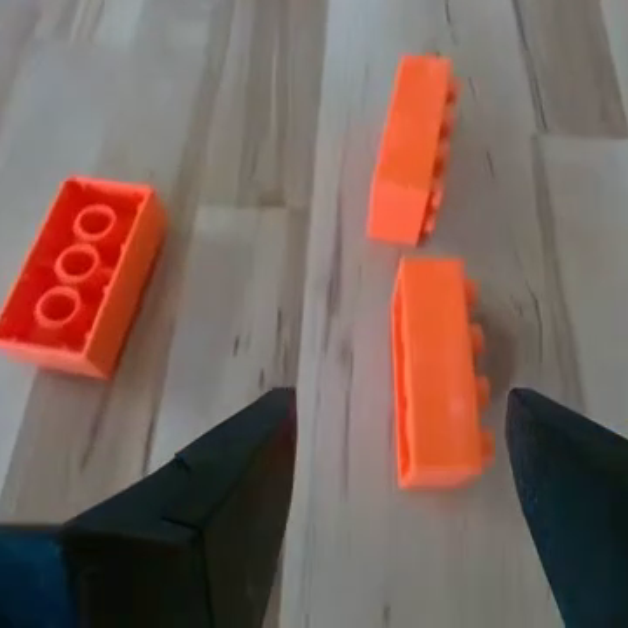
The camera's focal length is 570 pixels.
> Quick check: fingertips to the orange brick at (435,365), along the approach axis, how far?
Around 51 millimeters forward.
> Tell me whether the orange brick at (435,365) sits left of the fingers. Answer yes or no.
No
